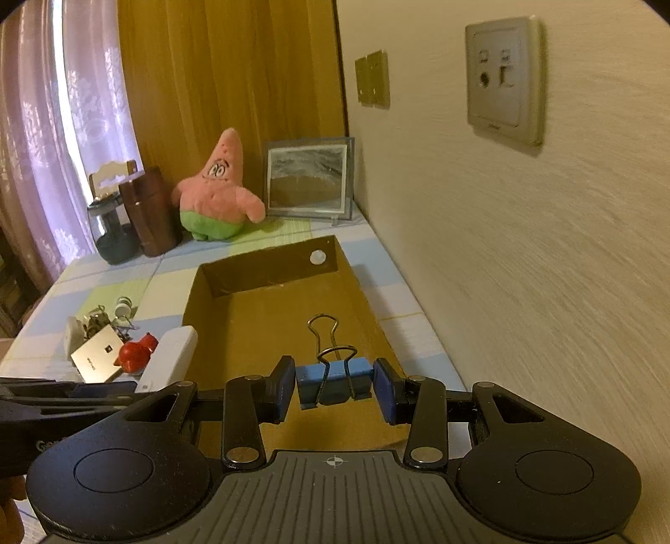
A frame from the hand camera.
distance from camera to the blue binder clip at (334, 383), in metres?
about 0.131 m
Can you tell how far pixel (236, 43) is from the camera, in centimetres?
about 50.4 cm
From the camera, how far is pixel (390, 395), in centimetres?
about 10.0 cm
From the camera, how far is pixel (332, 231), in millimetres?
about 622 mm
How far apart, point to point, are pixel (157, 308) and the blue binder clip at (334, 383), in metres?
about 0.463 m
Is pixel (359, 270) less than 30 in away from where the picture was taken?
yes
